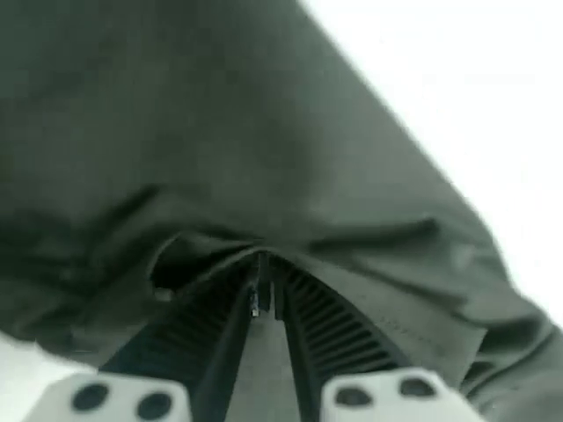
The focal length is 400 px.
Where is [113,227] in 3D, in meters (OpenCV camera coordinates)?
(-0.059, 0.005, 0.133)

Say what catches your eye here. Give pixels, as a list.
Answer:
- dark shirt [177,132]

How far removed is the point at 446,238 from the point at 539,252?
41 millimetres

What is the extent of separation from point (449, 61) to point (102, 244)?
0.131 meters

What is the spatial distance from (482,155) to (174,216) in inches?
4.31

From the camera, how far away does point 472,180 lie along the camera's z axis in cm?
14.3

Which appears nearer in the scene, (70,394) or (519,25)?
(70,394)

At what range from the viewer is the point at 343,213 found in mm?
135

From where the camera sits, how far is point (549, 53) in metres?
0.135

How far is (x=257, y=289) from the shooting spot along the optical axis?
0.394 ft

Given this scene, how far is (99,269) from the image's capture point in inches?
5.31

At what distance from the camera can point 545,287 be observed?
0.506 ft

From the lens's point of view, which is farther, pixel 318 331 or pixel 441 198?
pixel 441 198

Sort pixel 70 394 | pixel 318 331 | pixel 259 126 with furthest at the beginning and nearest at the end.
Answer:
pixel 259 126 > pixel 318 331 > pixel 70 394

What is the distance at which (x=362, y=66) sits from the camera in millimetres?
132

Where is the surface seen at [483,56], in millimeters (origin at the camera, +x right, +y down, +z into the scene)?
(65, -52, 134)

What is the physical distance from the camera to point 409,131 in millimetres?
138

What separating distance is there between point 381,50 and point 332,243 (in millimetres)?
67
